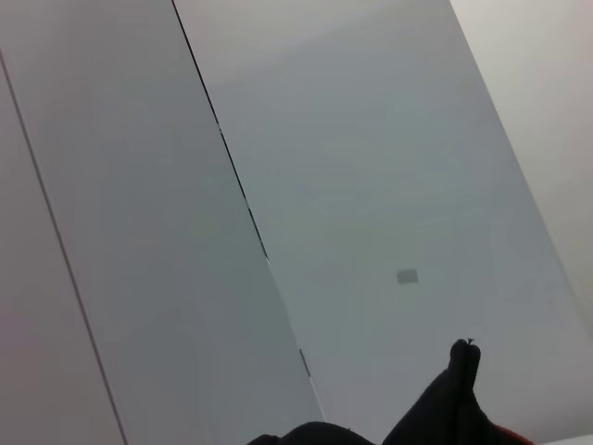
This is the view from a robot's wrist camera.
<question>How far is the spot at pixel (x=464, y=66) from where the picture was taken, in metres?</question>
<answer>Roughly 0.839 m.</answer>
<question>Is the spot at pixel (x=174, y=405) nearer to the point the photo was taken from than the spot at pixel (x=195, y=173)?</question>
<answer>Yes.</answer>
<question>What's farther from the viewpoint: the spot at pixel (x=41, y=104) or the spot at pixel (x=115, y=135)?</question>
<answer>The spot at pixel (x=115, y=135).</answer>
<question>Estimate the camera's range to the spot at pixel (x=101, y=401). Give it in metres.</question>
<answer>Roughly 0.532 m.</answer>
<question>How far is it from the spot at pixel (x=41, y=104) over to the spot at pixel (x=115, y=135), in metres?</question>
<answer>Roughly 0.108 m.</answer>
<question>How far apart are the spot at pixel (x=101, y=401) and the spot at pixel (x=195, y=173) in real space, point to point, in metres?</question>
<answer>Roughly 0.392 m.</answer>
<question>Find the distance between the spot at pixel (x=386, y=213) and the camera. Give it in metres.</question>
<answer>Roughly 0.882 m.</answer>
<question>Give the 3D distance separating the spot at pixel (x=386, y=213) and the spot at pixel (x=174, y=405). Give it in metres.</question>
<answer>Roughly 0.437 m.</answer>
